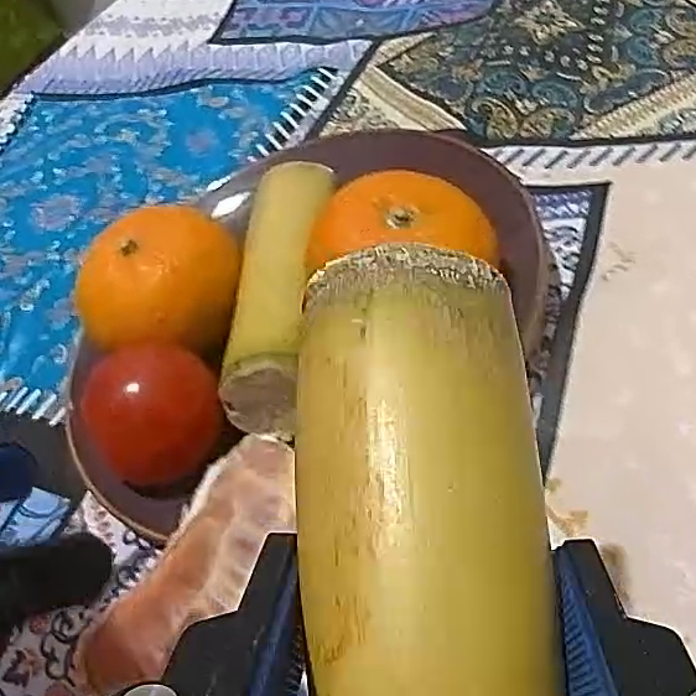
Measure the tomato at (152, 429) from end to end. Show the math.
Actual size ≈ 4.6 cm
Edge pixels: (138, 344), (162, 484)
Apparent size = √((162 - 138)² + (484 - 344)²) = 142 px
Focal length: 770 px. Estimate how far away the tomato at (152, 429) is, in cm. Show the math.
Depth = focal length × actual size / apparent size = 770 × 4.6 / 142 = 24.9 cm
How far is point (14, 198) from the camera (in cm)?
39.2
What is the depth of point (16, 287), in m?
0.358
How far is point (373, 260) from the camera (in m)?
0.113
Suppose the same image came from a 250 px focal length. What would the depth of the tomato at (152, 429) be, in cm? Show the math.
Depth = focal length × actual size / apparent size = 250 × 4.6 / 142 = 8.1 cm
